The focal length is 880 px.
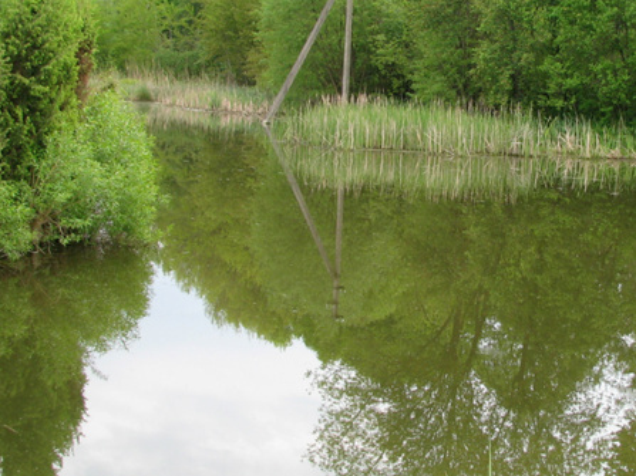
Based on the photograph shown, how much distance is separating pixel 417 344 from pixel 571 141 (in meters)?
17.3

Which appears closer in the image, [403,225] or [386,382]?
[386,382]

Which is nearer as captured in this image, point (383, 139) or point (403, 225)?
point (403, 225)

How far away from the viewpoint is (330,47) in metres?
31.0

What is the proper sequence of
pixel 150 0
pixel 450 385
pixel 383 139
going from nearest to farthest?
1. pixel 450 385
2. pixel 383 139
3. pixel 150 0

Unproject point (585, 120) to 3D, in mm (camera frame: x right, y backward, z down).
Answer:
(7545, -24115, -3350)

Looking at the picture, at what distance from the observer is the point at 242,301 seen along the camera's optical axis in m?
7.19

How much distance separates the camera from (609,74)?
2266 cm

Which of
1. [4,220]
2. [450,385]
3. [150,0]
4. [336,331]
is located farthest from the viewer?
[150,0]

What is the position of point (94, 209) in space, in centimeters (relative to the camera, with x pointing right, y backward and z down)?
(-212, -890, -28)

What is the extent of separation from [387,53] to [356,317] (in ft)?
78.6

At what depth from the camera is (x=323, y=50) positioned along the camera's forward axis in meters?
31.2

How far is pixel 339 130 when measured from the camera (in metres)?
22.8

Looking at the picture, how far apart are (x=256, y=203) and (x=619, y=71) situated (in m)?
14.4

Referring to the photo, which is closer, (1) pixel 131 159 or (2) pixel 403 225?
(1) pixel 131 159

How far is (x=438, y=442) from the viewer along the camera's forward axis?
168 inches

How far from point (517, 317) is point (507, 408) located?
1.93 m

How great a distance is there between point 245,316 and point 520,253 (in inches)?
136

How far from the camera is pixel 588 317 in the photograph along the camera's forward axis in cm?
659

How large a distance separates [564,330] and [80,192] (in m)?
4.72

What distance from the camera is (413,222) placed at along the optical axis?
1089cm

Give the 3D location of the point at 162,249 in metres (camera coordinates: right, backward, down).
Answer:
(-1.53, -9.18, 0.11)

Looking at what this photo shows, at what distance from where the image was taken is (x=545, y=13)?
2324 centimetres
